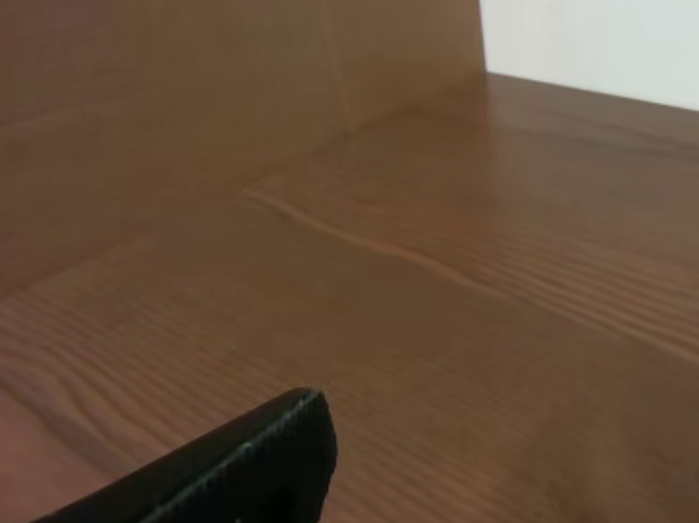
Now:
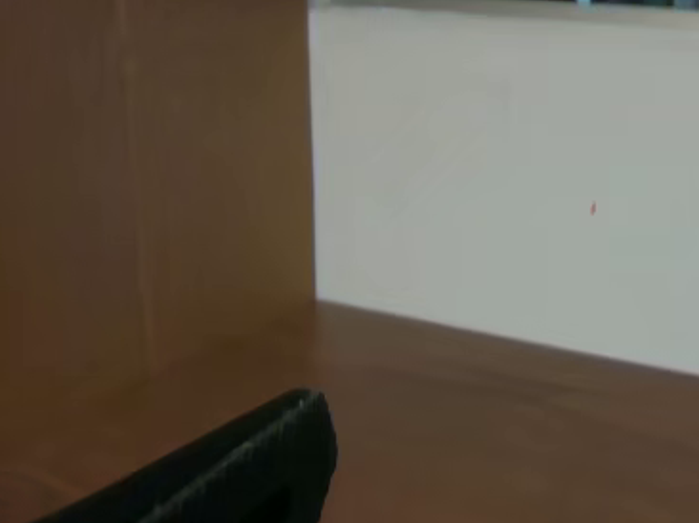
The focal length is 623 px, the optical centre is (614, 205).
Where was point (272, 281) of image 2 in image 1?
[443, 52]
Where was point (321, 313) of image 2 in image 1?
[492, 84]
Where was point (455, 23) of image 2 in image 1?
out of view
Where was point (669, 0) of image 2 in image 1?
out of view
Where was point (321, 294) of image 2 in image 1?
[491, 67]
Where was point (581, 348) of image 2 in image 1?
out of view
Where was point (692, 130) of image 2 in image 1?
out of view
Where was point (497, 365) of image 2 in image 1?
[668, 133]
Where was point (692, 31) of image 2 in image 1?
out of view
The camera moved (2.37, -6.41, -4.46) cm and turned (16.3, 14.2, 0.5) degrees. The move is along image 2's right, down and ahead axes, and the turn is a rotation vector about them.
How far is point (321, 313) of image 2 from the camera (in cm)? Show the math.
In image 1: (492, 84)
Lens distortion: small
With the camera's turn undone = (492, 84) rotated by (-16.3, -14.2, -0.5) degrees = (322, 263)
Disparity in y = 263 - 313 = -50 px
Pixels from centre = 263 - 205 = 58 px
Depth = (focal length * move down - pixels from centre * move ahead) / disparity = (623 * (-6.41) - 58 * (-4.46)) / (-50) = (-3993.43 - (-258.68)) / (-50) = -3734.75 / (-50) = 74.7 cm
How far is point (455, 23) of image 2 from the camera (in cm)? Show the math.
In image 1: out of view, so can't triangulate
Estimated depth ≈ 66.6 cm
